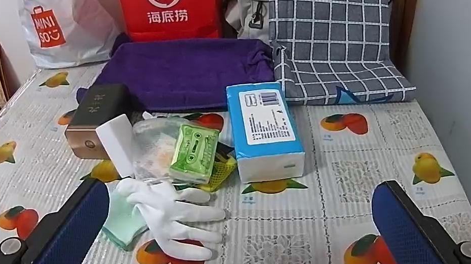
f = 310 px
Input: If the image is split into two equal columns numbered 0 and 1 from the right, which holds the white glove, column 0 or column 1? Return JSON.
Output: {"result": "column 1"}
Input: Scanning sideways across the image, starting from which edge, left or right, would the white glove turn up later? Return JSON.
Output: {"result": "right"}
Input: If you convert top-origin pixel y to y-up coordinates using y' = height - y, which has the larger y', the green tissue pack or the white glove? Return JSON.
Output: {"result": "the green tissue pack"}
